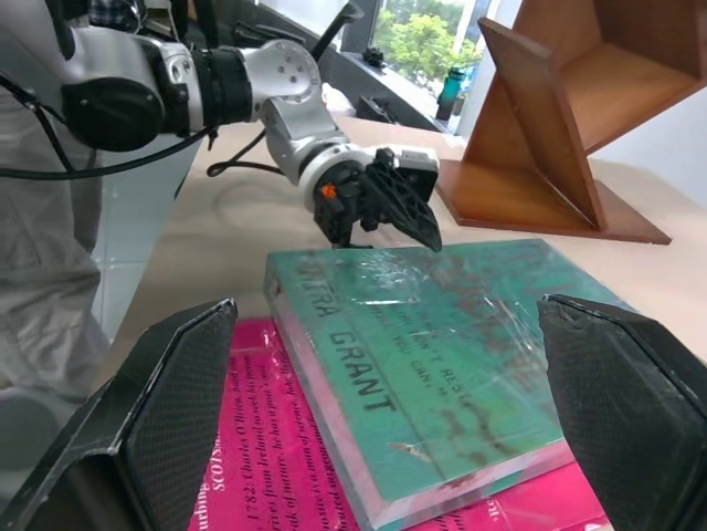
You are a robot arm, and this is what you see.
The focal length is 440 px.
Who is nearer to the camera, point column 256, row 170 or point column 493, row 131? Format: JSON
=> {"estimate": "point column 256, row 170"}
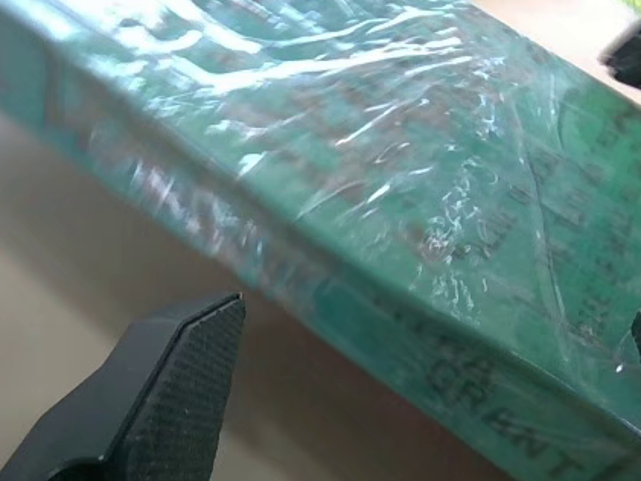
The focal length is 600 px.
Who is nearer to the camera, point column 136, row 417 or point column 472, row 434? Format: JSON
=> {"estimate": "point column 136, row 417"}
